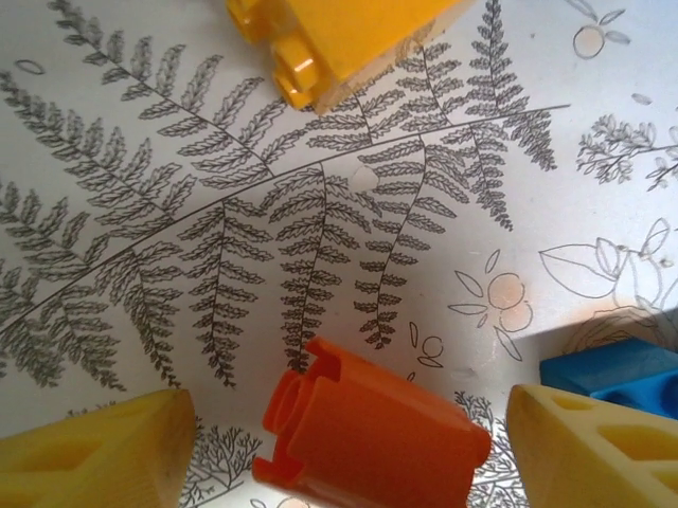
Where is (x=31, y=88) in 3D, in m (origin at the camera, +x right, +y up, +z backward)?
(-0.065, 0.035, -0.086)

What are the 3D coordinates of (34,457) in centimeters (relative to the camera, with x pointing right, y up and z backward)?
(-4.9, -3.2, -6.5)

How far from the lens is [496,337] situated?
0.111 metres

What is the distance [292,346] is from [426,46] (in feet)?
0.261

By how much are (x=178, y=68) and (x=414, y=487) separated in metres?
0.099

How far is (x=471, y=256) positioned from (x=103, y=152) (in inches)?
3.57

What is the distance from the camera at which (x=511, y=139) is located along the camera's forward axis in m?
0.104

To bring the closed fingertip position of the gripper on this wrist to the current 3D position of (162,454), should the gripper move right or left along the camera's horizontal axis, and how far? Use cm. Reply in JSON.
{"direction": "left", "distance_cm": 3.6}

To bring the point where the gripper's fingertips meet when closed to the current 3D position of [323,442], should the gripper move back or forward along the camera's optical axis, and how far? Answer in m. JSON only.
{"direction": "back", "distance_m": 0.019}

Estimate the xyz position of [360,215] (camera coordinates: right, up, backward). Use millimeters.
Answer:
(4, 10, -101)

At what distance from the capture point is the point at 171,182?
93 millimetres

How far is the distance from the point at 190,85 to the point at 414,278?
0.228 ft

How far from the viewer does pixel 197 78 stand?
0.091 metres

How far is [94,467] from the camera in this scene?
0.061 m

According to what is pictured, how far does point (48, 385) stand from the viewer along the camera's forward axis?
0.311 feet

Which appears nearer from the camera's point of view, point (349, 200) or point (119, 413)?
point (119, 413)

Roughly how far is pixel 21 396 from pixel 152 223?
50 mm

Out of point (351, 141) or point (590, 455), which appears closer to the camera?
point (590, 455)

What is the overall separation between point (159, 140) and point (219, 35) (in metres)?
0.027

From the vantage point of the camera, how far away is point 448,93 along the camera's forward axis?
10.0 cm

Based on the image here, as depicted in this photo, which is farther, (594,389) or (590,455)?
(594,389)

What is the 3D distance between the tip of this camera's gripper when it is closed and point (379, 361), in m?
0.017

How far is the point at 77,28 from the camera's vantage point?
0.086m

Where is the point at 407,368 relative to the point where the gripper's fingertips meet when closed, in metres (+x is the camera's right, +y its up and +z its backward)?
(0.015, 0.004, -0.015)

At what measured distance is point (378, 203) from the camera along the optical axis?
10.1cm
